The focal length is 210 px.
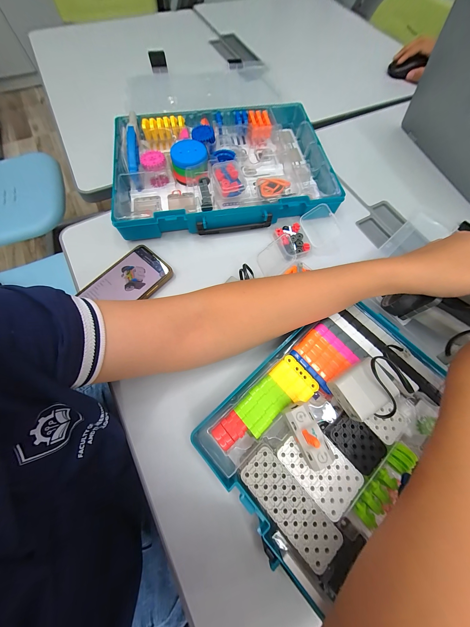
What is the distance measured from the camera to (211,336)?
0.749 ft

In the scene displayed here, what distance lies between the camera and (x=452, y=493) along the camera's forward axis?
5.78 inches

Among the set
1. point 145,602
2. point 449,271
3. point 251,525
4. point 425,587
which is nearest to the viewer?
point 425,587

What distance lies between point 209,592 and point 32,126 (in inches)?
78.95

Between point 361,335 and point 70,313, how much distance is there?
0.980 feet

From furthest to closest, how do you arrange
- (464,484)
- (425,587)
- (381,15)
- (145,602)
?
(381,15), (145,602), (464,484), (425,587)

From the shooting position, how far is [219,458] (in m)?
0.21

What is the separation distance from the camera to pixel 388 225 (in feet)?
1.22

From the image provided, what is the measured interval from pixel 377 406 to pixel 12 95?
7.261ft

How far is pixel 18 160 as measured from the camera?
0.72 m

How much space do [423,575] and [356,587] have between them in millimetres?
52

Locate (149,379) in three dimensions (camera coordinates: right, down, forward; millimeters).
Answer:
(-109, 84, 265)

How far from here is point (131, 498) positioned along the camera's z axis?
26.3 centimetres

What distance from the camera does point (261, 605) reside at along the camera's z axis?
0.20 m

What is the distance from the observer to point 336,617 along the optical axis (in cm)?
14.9

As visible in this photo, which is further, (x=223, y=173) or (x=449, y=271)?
(x=223, y=173)

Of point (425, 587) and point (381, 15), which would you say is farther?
point (381, 15)

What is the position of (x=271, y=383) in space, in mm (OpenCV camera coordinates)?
(41, 79, 235)

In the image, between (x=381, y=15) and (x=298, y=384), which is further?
(x=381, y=15)

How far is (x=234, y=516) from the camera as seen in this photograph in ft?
0.73

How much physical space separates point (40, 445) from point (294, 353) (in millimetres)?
254

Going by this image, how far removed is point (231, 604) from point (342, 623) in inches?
4.52

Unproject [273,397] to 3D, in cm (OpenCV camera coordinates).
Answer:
(4.3, 9.2, 22.8)
